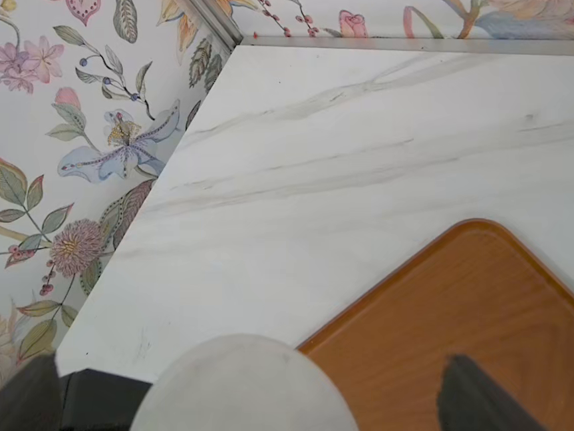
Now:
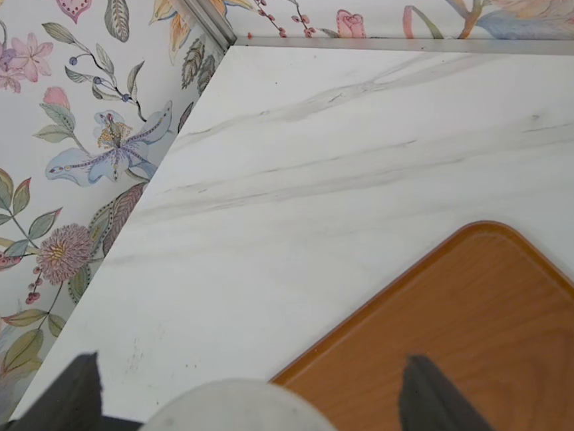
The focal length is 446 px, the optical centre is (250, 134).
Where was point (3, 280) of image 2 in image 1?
[18, 273]
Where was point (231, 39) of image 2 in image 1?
[238, 39]
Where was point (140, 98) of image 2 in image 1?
[148, 98]
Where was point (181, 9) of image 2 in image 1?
[188, 10]
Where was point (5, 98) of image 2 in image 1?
[18, 99]
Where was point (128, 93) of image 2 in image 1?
[136, 92]
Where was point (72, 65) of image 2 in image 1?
[82, 66]
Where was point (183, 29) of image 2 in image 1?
[190, 29]
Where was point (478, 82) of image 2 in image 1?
[475, 82]
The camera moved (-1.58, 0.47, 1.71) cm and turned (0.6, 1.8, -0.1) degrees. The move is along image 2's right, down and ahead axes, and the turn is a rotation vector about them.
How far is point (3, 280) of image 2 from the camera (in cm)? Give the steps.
Same point in image 1: (18, 273)
Lens distortion: small, but non-square pixels can throw off triangulation
Estimated depth ≈ 66.6 cm
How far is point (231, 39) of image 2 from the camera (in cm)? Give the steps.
Same point in image 1: (238, 39)
Lens distortion: small, but non-square pixels can throw off triangulation
Estimated depth ≈ 87.4 cm
